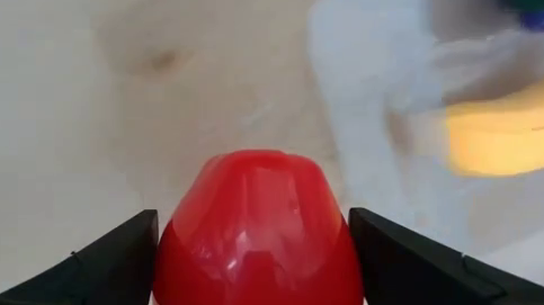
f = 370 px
Which side of the banana do I put my fingers on to slide it farther from the gripper, right or left, in the camera view?
a) right
b) left

b

Which way would a fan aimed from the red fruit @ [259, 293] at the banana push the air, right or left as seen by the camera?
a) left
b) right

b

